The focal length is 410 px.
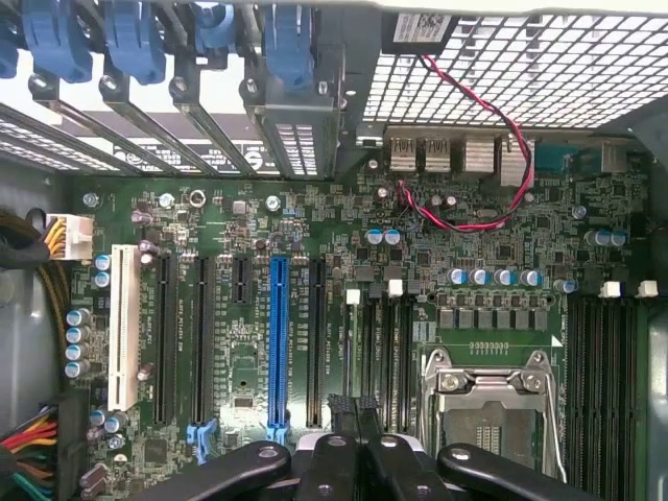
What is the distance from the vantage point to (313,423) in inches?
8.73

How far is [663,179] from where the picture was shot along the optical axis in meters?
0.222

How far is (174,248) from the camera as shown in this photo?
0.738 ft

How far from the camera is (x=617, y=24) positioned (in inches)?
4.23

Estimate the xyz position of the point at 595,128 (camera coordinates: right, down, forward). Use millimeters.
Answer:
(125, -60, 194)

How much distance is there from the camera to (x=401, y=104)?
0.168 meters

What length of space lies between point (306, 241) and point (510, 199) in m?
0.117

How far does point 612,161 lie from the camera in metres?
0.205

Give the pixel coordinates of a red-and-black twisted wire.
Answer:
[514, 125]

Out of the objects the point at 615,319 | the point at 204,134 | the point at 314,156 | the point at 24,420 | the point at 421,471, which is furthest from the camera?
the point at 615,319

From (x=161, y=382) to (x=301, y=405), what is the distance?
0.076 m

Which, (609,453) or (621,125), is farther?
(609,453)

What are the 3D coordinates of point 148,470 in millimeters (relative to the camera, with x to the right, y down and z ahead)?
(-101, 118, 223)

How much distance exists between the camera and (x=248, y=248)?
0.226 meters

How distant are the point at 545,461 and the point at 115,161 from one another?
27.2cm

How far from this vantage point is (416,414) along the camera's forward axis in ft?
0.737

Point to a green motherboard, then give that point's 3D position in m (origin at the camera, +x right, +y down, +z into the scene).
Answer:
(418, 262), at (0.047, 0.004, 0.226)

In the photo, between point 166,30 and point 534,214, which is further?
point 534,214

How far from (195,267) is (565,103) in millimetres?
186
